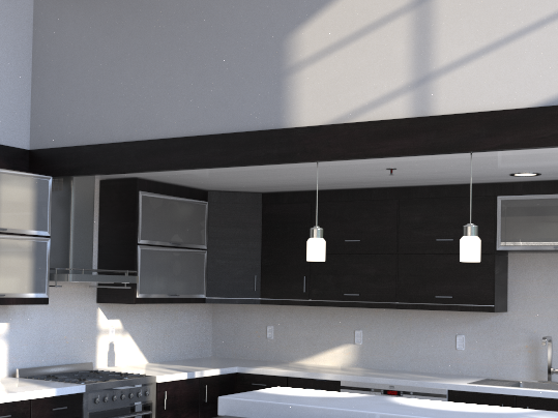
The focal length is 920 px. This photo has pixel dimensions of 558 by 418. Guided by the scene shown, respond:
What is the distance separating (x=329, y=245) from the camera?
7.17m

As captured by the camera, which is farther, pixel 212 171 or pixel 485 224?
pixel 485 224

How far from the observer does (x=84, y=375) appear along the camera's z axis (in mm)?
6034

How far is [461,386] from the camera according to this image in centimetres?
623

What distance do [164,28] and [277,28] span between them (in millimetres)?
799

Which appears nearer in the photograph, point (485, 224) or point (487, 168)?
point (487, 168)

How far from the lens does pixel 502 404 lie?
6.09 metres

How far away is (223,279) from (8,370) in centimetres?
205

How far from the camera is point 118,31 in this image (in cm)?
579

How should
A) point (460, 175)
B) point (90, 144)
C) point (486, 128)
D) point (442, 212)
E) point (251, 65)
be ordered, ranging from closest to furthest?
point (486, 128) < point (251, 65) < point (90, 144) < point (460, 175) < point (442, 212)

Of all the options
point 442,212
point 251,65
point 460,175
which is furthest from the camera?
point 442,212

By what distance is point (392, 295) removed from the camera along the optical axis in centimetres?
688

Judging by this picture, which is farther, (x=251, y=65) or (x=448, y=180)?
(x=448, y=180)

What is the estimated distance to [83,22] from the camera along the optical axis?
5.94 metres

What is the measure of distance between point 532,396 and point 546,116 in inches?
91.0

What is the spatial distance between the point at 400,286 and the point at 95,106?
2.61m

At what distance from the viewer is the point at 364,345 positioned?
7311 mm

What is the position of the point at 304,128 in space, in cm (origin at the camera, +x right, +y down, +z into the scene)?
(14, -44, 506)

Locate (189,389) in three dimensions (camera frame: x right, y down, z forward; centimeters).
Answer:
(-64, 130, 653)

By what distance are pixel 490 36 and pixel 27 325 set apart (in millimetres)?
3456

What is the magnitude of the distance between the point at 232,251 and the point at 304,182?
3.24 feet

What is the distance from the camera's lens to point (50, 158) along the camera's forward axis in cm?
595

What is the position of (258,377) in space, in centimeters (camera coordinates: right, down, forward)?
(-16, 129, 699)
